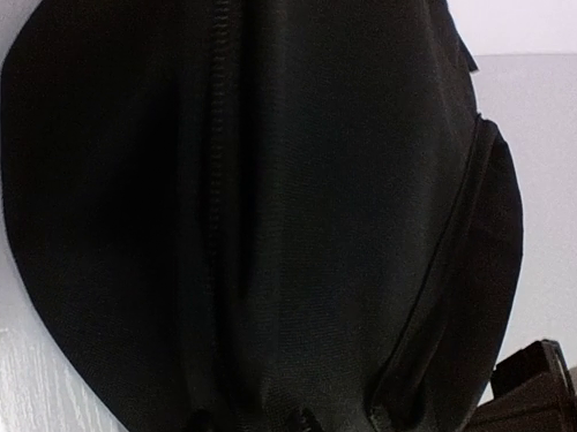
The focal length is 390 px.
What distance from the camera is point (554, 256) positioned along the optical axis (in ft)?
2.12

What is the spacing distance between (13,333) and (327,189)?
12.2cm

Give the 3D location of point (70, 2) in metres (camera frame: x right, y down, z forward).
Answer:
(-0.073, -0.074, 0.106)

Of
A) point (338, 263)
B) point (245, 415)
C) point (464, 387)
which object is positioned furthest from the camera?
point (464, 387)

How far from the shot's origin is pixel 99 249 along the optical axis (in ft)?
0.36

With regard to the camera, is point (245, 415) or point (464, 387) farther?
point (464, 387)

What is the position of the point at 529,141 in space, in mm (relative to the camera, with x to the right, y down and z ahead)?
(480, -149, 675)

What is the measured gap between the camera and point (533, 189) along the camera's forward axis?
67.2 cm

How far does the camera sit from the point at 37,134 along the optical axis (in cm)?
10.5

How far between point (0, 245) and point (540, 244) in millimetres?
812

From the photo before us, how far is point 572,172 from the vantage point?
63.0cm

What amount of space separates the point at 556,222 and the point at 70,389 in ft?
2.63

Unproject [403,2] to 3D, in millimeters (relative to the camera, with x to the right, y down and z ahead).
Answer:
(50, -90, 145)

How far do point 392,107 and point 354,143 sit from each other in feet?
0.09

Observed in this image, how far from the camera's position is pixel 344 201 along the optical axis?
0.431 ft

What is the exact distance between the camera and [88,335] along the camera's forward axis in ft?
0.38

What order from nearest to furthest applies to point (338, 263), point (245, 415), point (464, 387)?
point (245, 415) → point (338, 263) → point (464, 387)

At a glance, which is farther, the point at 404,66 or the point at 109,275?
the point at 404,66

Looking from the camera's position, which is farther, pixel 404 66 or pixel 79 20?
pixel 404 66

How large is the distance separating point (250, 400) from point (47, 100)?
11.2 centimetres

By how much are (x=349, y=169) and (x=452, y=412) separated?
0.13 meters

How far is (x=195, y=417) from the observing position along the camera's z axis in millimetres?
82

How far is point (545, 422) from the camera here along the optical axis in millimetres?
171
